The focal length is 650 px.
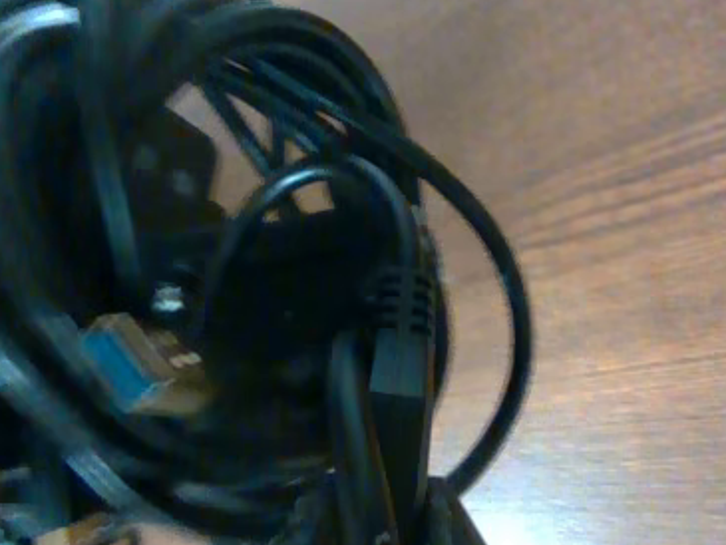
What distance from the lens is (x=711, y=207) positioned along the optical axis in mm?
285

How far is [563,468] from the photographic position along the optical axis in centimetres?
34.1

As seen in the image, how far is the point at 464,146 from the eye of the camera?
1.298 ft

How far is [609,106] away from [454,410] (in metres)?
0.20

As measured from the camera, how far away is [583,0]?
1.099 feet

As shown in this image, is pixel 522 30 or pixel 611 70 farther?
pixel 522 30

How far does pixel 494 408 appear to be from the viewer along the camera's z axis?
0.38 m

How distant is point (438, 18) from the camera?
0.41m

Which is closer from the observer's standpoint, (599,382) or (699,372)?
(699,372)

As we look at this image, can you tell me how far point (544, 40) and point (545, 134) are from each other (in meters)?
0.05

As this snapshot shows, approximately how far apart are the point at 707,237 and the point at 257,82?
0.23m

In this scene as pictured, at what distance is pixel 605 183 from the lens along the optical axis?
325 millimetres

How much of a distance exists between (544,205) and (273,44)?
0.24 metres

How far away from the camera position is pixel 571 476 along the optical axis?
0.34 meters

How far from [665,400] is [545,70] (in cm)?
18.5

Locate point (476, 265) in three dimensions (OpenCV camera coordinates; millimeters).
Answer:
(69, -4, 387)

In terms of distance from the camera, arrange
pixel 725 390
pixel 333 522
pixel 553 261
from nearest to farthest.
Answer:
pixel 333 522, pixel 725 390, pixel 553 261

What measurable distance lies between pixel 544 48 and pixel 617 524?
0.26 m

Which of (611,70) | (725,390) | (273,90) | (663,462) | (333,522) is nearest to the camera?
(333,522)

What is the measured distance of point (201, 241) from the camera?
0.515ft

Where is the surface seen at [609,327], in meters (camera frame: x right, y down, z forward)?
(0.125, 0.028, 0.322)

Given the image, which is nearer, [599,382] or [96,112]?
[96,112]

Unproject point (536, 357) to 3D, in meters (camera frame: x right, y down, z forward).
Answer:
(0.096, 0.047, 0.354)
